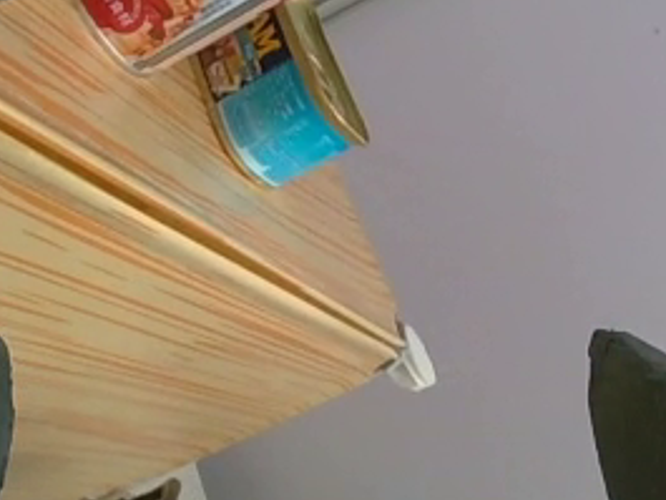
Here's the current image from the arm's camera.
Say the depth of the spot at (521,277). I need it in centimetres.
Roughly 92.8 centimetres from the viewpoint.
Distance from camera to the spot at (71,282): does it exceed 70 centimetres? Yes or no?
no
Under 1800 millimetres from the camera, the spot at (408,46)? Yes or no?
yes
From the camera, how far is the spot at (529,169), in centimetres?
Roughly 94.7 centimetres.
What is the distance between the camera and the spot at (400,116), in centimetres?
Looks like 100.3 centimetres.
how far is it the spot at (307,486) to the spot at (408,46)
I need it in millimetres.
About 457 millimetres.
